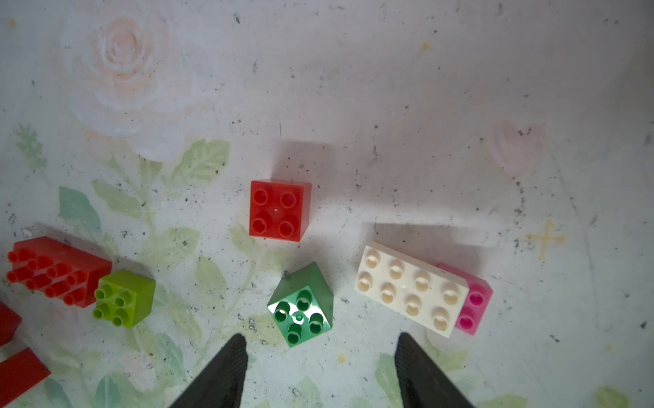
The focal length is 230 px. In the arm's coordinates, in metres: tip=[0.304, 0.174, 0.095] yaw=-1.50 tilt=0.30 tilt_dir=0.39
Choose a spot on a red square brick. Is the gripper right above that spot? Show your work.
Red square brick: at (279, 210)
Going straight down, the gripper lands at: (333, 261)
Error right in the picture ≈ -0.031 m
Error up in the picture ≈ 0.044 m
Picture right, in the arm's axes = (cos(yaw), sin(yaw)) = (cos(-1.50), sin(-1.50)) = (0.071, -0.997)
Picture up, in the arm's axes = (-sin(yaw), cos(yaw)) = (0.997, 0.071)
Move = error right · picture right + error up · picture up = -0.031 · (0.071, -0.997) + 0.044 · (0.997, 0.071) = (0.042, 0.034) m
Goal = tip + move = (0.304, 0.174) + (0.042, 0.034) = (0.346, 0.208) m
Distance to move = √(0.042² + 0.034²) = 0.054 m
Lined up (within 0.02 m)? 0.054 ≥ 0.02, so no
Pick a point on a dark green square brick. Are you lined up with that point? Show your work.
Dark green square brick: at (300, 307)
Going straight down, the gripper lands at: (333, 261)
Error right in the picture ≈ -0.018 m
Error up in the picture ≈ -0.014 m
Picture right, in the arm's axes = (cos(yaw), sin(yaw)) = (cos(-1.50), sin(-1.50)) = (0.071, -0.997)
Picture up, in the arm's axes = (-sin(yaw), cos(yaw)) = (0.997, 0.071)
Move = error right · picture right + error up · picture up = -0.018 · (0.071, -0.997) + (-0.014) · (0.997, 0.071) = (-0.015, 0.017) m
Goal = tip + move = (0.304, 0.174) + (-0.015, 0.017) = (0.289, 0.191) m
Distance to move = √((-0.015)² + 0.017²) = 0.023 m
Lined up (within 0.02 m)? 0.023 ≥ 0.02, so no
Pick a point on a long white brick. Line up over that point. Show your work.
Long white brick: at (410, 287)
Going straight down, the gripper lands at: (333, 261)
Error right in the picture ≈ 0.051 m
Error up in the picture ≈ -0.002 m
Picture right, in the arm's axes = (cos(yaw), sin(yaw)) = (cos(-1.50), sin(-1.50)) = (0.071, -0.997)
Picture up, in the arm's axes = (-sin(yaw), cos(yaw)) = (0.997, 0.071)
Move = error right · picture right + error up · picture up = 0.051 · (0.071, -0.997) + (-0.002) · (0.997, 0.071) = (0.002, -0.051) m
Goal = tip + move = (0.304, 0.174) + (0.002, -0.051) = (0.306, 0.123) m
Distance to move = √(0.002² + (-0.051)²) = 0.051 m
Lined up before the move (within 0.02 m)? 0.051 ≥ 0.02, so no
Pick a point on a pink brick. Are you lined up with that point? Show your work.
Pink brick: at (474, 303)
Going straight down, the gripper lands at: (333, 261)
Error right in the picture ≈ 0.091 m
Error up in the picture ≈ -0.009 m
Picture right, in the arm's axes = (cos(yaw), sin(yaw)) = (cos(-1.50), sin(-1.50)) = (0.071, -0.997)
Picture up, in the arm's axes = (-sin(yaw), cos(yaw)) = (0.997, 0.071)
Move = error right · picture right + error up · picture up = 0.091 · (0.071, -0.997) + (-0.009) · (0.997, 0.071) = (-0.003, -0.091) m
Goal = tip + move = (0.304, 0.174) + (-0.003, -0.091) = (0.301, 0.083) m
Distance to move = √((-0.003)² + (-0.091)²) = 0.091 m
Lined up (within 0.02 m)? 0.091 ≥ 0.02, so no
